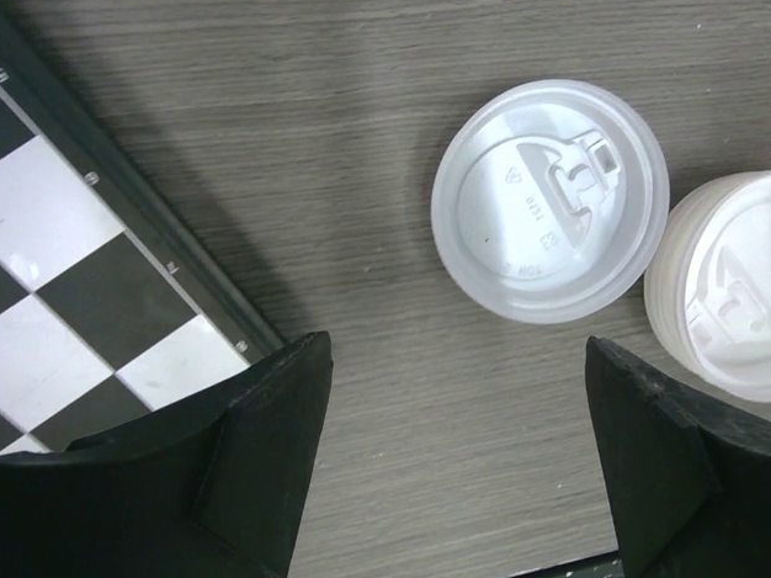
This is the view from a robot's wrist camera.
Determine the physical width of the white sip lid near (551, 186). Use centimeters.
Somewhere near 9.3 centimeters.

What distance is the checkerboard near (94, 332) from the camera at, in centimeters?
The checkerboard near (94, 332) sits about 17.6 centimeters away.

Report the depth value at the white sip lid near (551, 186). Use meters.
About 0.213 meters.

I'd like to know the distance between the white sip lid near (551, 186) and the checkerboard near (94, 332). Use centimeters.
That's roughly 17.1 centimeters.

